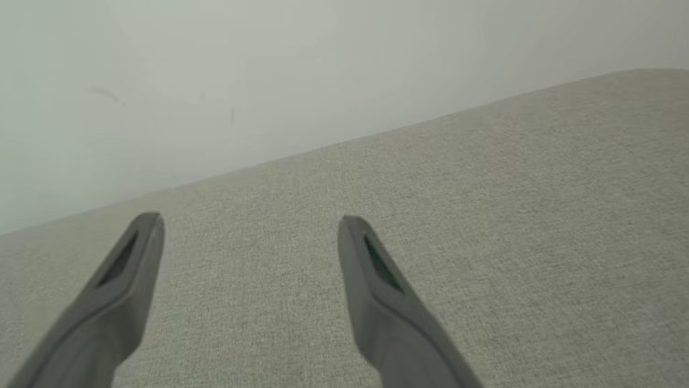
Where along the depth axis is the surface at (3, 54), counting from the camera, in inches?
approx. 19.7 in
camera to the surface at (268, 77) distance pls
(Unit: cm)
approx. 57.6 cm
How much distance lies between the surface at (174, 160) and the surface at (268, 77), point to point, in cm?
approx. 18.6 cm
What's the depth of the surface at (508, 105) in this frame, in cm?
approx. 43.3 cm
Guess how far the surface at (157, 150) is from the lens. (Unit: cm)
approx. 60.6 cm
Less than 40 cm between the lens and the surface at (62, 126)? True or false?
false
